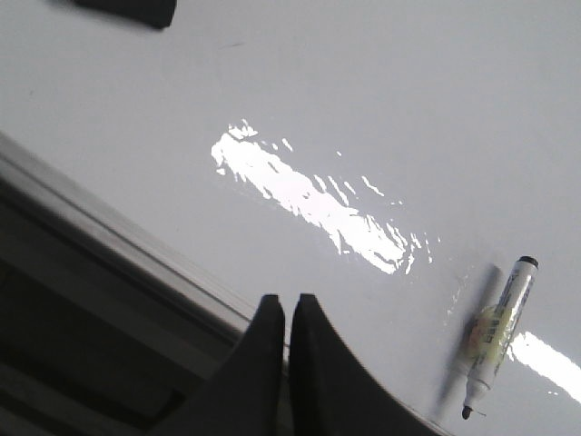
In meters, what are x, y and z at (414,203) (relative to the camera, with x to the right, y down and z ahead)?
(0.093, 0.002, 0.339)

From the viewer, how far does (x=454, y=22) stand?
0.388m

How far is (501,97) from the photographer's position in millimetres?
401

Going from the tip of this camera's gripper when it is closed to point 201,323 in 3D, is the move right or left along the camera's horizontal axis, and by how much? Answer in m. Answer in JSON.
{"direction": "left", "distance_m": 0.051}

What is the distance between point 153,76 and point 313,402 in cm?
23.5

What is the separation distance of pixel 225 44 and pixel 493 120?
24.2 cm

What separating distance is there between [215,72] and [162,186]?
3.22 inches

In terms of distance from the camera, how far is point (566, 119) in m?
0.438

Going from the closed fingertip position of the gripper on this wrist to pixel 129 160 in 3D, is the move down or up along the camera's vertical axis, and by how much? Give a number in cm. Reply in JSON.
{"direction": "up", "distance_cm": 5.5}

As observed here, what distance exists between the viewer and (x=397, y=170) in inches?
13.24

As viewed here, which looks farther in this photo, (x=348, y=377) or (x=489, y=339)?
(x=489, y=339)

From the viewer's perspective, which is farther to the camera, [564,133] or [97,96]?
[564,133]

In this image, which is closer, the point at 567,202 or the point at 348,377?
the point at 348,377

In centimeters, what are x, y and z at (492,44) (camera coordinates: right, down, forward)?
(18.1, -13.9, 40.7)

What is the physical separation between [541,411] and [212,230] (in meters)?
0.303

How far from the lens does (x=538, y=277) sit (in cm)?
38.6

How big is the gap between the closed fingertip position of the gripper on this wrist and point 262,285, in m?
0.159

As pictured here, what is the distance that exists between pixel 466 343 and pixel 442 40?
24.5cm

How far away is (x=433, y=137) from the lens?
0.358 meters

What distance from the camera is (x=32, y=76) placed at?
0.235m

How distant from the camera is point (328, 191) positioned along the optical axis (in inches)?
12.08

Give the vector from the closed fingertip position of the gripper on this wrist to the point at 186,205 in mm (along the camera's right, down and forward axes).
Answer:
(-60, -30, 144)

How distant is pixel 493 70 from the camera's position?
1.317ft

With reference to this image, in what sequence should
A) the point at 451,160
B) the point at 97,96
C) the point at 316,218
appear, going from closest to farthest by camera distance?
the point at 97,96
the point at 316,218
the point at 451,160

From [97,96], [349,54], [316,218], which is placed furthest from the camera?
[349,54]

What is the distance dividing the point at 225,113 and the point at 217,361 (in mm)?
154

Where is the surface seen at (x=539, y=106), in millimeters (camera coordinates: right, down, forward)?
(232, -87, 422)
